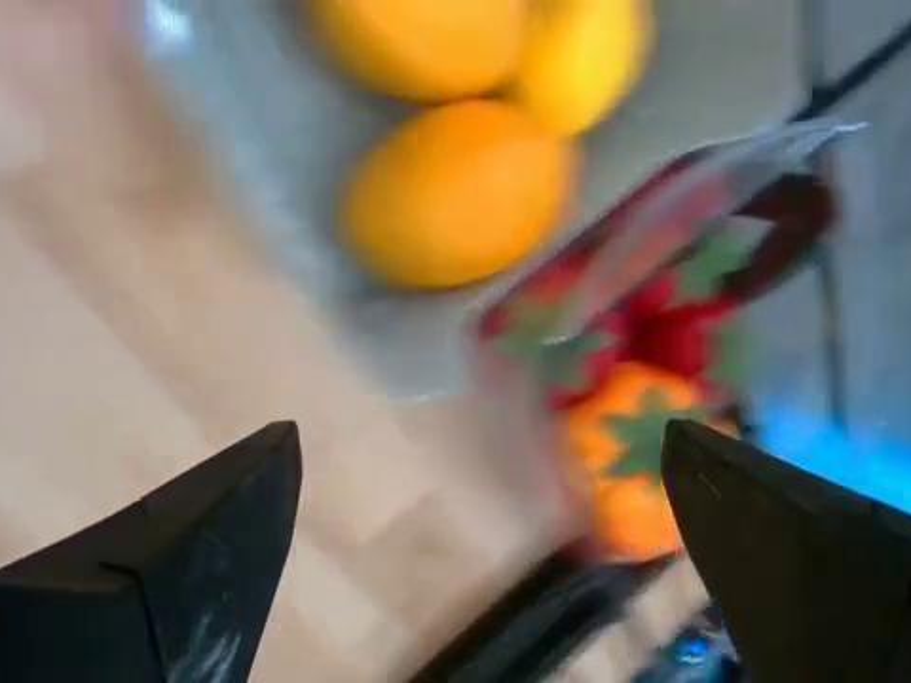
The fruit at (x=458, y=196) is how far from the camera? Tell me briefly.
Roughly 204 mm from the viewpoint.
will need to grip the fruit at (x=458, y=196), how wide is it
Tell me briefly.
About 78 mm.
